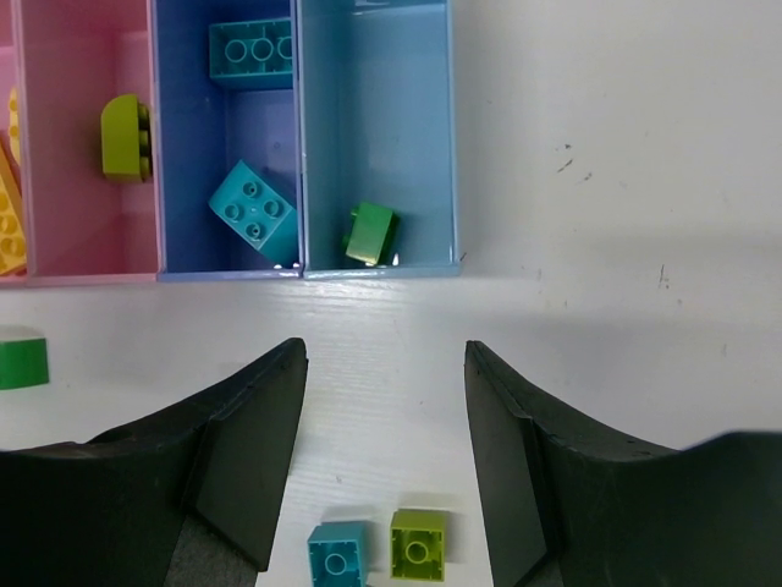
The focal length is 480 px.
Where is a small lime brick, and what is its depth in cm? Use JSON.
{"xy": [418, 544], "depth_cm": 28.1}
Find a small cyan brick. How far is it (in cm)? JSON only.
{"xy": [339, 557], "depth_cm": 28.7}
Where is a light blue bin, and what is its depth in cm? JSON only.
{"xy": [379, 110], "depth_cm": 29.4}
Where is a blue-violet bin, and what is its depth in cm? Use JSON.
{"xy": [183, 185], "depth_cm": 25.5}
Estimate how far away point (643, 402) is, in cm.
28.2
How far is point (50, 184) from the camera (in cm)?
25.9
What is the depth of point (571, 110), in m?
0.28
